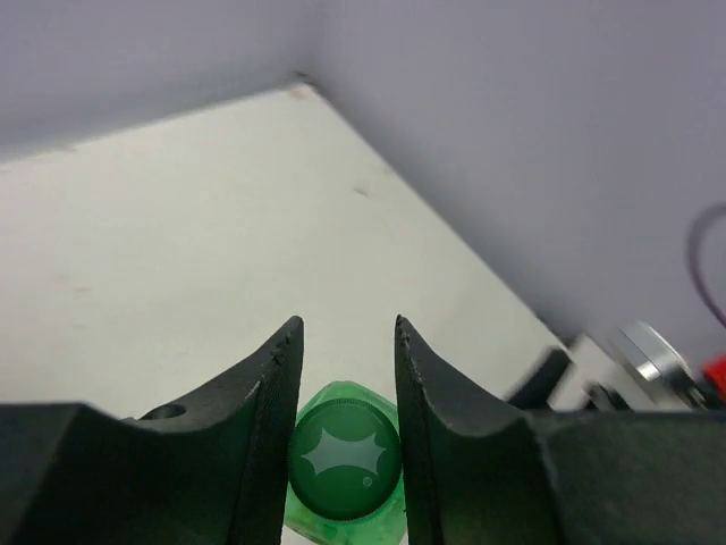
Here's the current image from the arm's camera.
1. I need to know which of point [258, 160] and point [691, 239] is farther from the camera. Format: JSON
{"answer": "point [258, 160]"}
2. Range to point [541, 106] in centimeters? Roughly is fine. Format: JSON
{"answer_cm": 66}
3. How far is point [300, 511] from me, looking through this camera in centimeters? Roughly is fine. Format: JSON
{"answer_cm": 11}
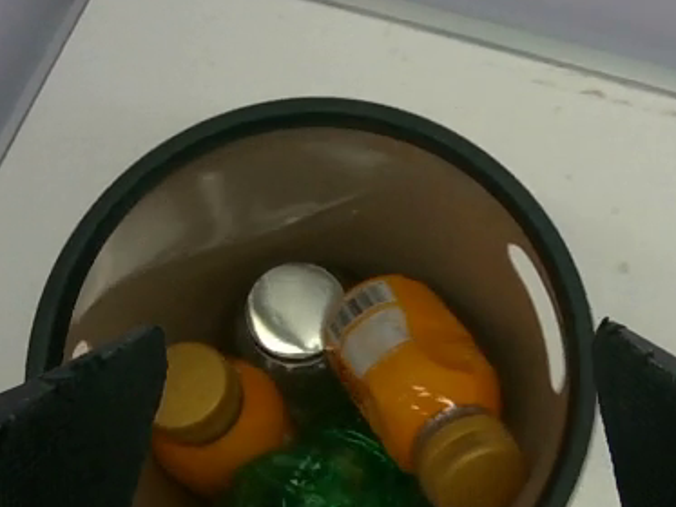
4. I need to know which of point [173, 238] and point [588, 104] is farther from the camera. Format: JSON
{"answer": "point [588, 104]"}
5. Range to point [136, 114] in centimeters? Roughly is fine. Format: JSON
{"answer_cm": 57}
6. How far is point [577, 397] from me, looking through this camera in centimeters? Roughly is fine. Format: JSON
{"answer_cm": 24}
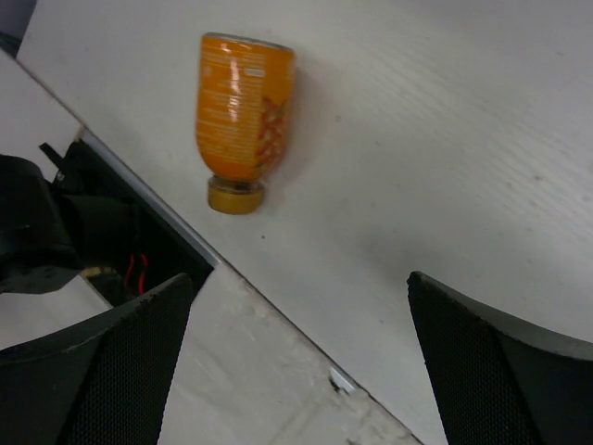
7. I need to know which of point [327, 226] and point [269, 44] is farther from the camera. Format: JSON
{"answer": "point [327, 226]"}
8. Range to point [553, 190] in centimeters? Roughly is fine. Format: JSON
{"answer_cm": 22}
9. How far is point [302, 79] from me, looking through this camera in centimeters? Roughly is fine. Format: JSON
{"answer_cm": 27}
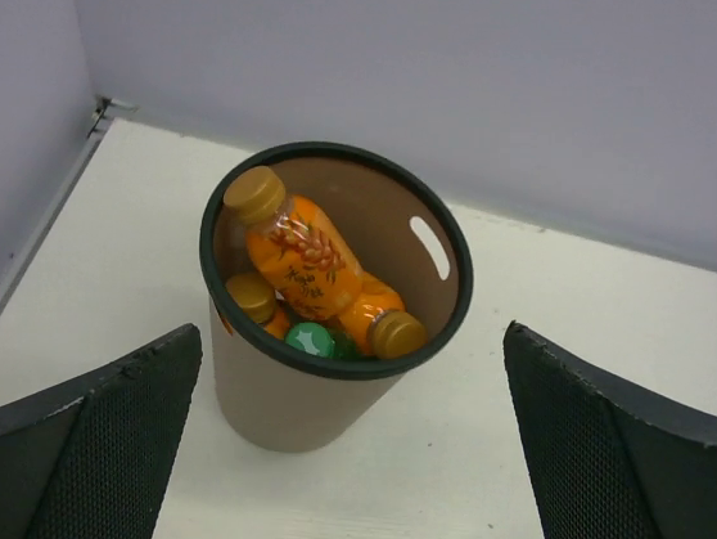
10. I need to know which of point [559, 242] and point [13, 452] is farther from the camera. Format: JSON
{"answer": "point [559, 242]"}
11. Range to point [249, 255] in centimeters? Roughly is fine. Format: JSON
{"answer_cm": 36}
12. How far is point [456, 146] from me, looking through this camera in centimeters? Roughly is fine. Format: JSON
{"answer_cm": 73}
